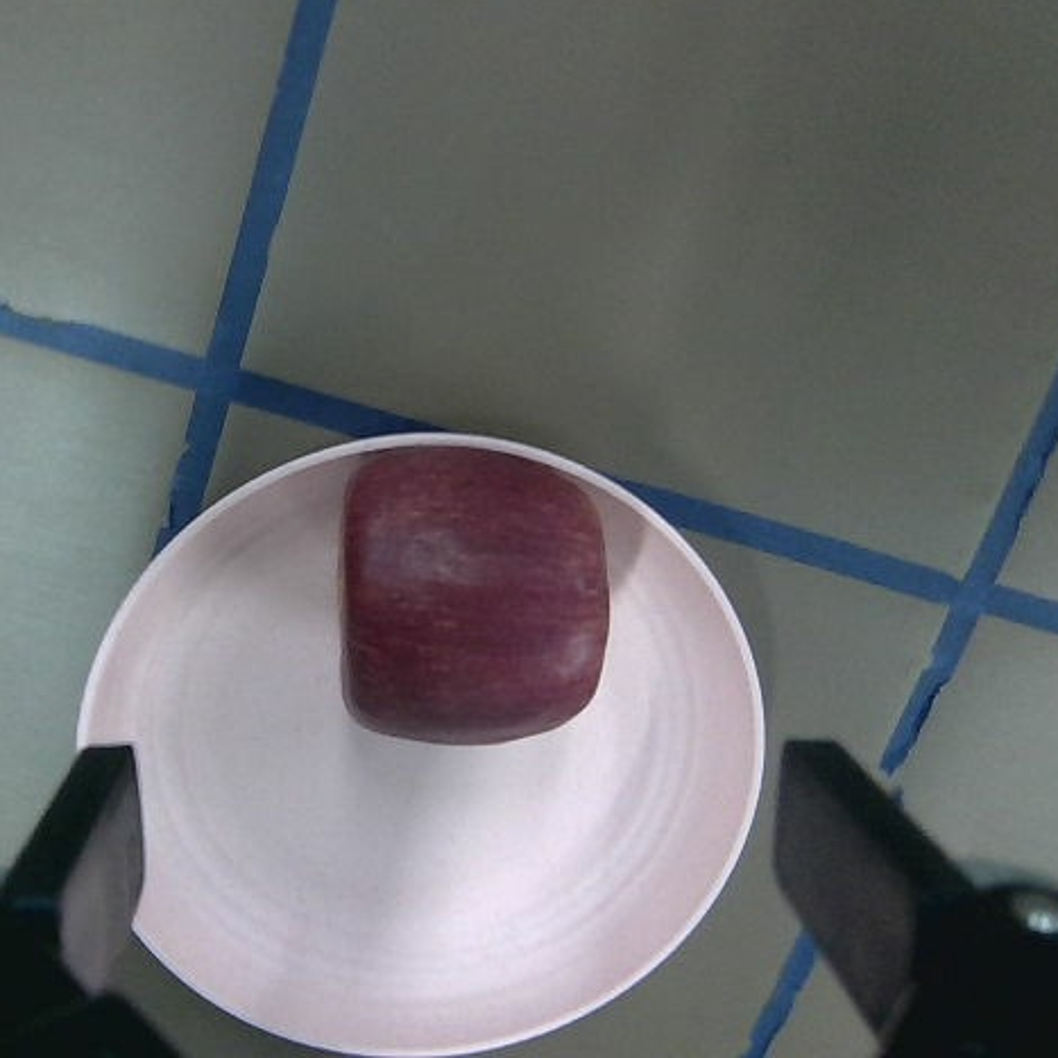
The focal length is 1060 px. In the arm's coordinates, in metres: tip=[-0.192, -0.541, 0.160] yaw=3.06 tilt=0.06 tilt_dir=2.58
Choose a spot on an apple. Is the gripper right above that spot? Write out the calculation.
Apple: pixel (474, 553)
Going straight down, the gripper lands at: (417, 601)
Error right in the picture: about 0.012 m
Error up in the picture: about 0.009 m
Picture right, in the arm's axes = (cos(yaw), sin(yaw)) = (cos(3.06), sin(3.06)) = (-0.997, 0.082)
Picture up, in the arm's axes = (-sin(yaw), cos(yaw)) = (-0.082, -0.997)
Move = error right * picture right + error up * picture up = 0.012 * (-0.997, 0.082) + 0.009 * (-0.082, -0.997) = (-0.013, -0.008) m
Target = tip + move = (-0.192, -0.541) + (-0.013, -0.008) = (-0.205, -0.549) m
Length of the move = sqrt((-0.013)^2 + (-0.008)^2) = 0.015 m
Lined up (within 0.02 m)? 0.015 < 0.02, so yes
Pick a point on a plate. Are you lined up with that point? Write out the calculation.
Plate: pixel (368, 893)
Going straight down, the gripper lands at: (417, 601)
Error right in the picture: about -0.012 m
Error up in the picture: about -0.123 m
Picture right, in the arm's axes = (cos(yaw), sin(yaw)) = (cos(3.06), sin(3.06)) = (-0.997, 0.082)
Picture up, in the arm's axes = (-sin(yaw), cos(yaw)) = (-0.082, -0.997)
Move = error right * picture right + error up * picture up = -0.012 * (-0.997, 0.082) + (-0.123) * (-0.082, -0.997) = (0.022, 0.122) m
Target = tip + move = (-0.192, -0.541) + (0.022, 0.122) = (-0.170, -0.419) m
Length of the move = sqrt(0.022^2 + 0.122^2) = 0.124 m
Lined up (within 0.02 m)? 0.124 >= 0.02, so no
